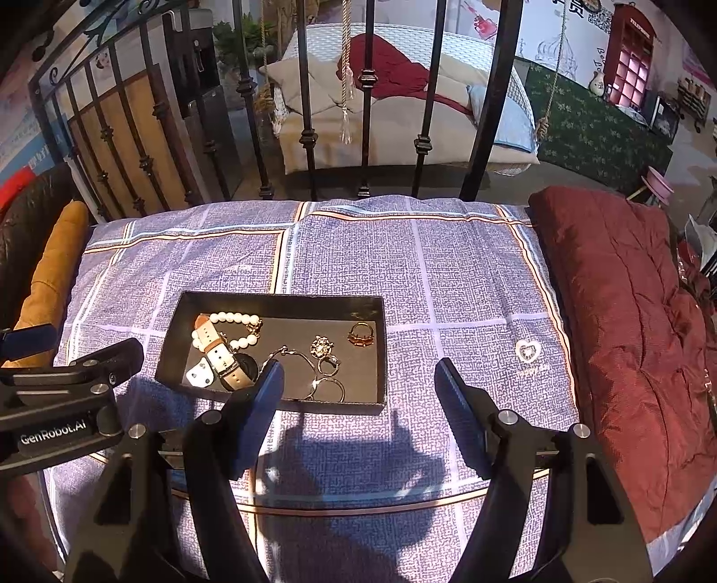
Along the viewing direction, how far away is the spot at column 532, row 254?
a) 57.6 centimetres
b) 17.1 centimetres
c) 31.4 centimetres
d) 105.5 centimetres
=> c
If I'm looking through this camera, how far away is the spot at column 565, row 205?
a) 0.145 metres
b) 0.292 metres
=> b
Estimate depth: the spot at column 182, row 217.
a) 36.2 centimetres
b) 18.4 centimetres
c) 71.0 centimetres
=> a
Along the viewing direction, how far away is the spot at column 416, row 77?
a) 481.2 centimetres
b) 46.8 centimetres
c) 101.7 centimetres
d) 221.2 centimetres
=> c
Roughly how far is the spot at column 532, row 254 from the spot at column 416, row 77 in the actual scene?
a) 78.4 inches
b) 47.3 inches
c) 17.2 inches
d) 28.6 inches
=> b
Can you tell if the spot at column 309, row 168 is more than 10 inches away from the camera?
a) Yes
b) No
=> a
